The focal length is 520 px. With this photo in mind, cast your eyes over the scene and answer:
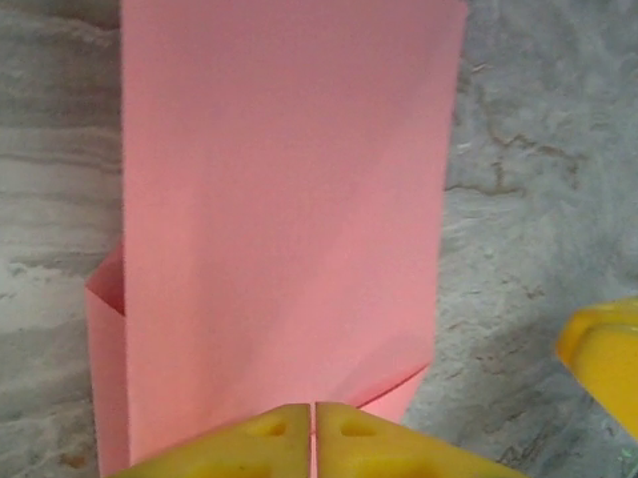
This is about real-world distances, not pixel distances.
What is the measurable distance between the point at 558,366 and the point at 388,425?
16.4 centimetres

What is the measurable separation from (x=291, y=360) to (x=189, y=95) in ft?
0.18

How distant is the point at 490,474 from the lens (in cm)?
6.6

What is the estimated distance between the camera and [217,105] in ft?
0.29

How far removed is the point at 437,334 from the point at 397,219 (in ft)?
0.15

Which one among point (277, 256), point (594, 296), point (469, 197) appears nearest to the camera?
point (277, 256)

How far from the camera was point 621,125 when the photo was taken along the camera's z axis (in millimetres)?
219

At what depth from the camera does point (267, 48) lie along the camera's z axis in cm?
9.3

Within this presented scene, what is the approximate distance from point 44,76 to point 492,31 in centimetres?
12.1

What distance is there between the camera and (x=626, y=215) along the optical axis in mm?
238

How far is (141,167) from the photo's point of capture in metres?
0.08

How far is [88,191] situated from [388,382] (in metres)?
0.09

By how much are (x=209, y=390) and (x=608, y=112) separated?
192 millimetres

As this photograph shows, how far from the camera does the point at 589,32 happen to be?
187 mm

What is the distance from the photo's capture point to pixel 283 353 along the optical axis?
10.6 cm

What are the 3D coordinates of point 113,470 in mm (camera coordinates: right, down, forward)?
(-37, 41, 92)

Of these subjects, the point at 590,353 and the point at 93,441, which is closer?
the point at 93,441

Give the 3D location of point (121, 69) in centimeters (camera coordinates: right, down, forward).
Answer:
(-3.1, -2.6, 8.0)

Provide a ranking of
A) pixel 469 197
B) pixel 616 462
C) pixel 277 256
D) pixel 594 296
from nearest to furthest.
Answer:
1. pixel 277 256
2. pixel 469 197
3. pixel 594 296
4. pixel 616 462

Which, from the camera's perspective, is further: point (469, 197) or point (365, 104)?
point (469, 197)

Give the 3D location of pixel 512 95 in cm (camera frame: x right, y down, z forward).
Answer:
(5.9, -4.4, 16.2)

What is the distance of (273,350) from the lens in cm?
10.4

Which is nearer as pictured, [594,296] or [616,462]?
[594,296]
